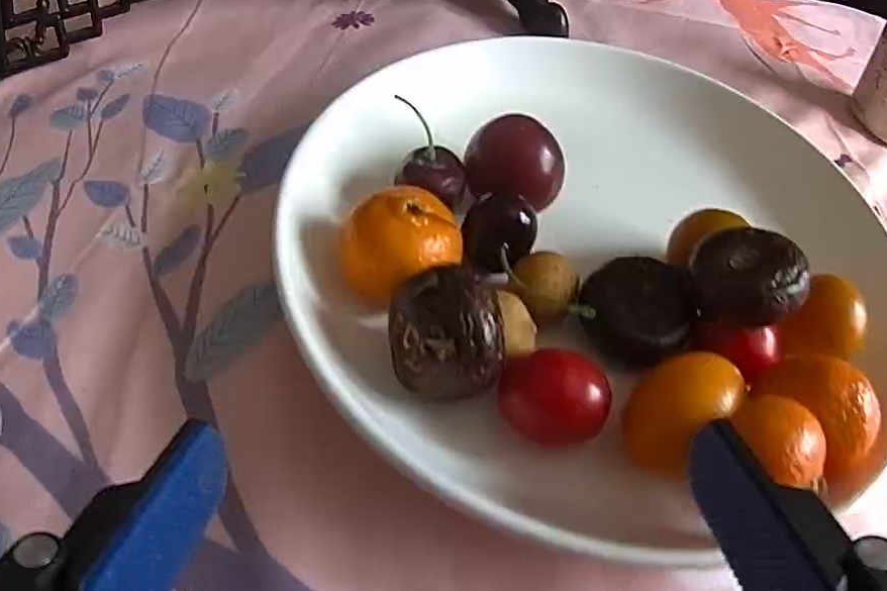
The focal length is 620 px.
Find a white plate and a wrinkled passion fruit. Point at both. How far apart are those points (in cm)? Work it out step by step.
White plate: at (654, 136), depth ≈ 29.3 cm
Wrinkled passion fruit: at (446, 336), depth ≈ 16.7 cm
Difference in the image plane ≈ 12.9 cm
Depth difference = 29.3 − 16.7 = 12.6 cm
Total distance = √(difference in the image plane² + depth difference²) = √(12.9² + 12.6²) = 18.0 cm
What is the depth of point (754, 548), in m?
0.084
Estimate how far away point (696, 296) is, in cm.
19.3
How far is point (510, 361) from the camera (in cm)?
17.8
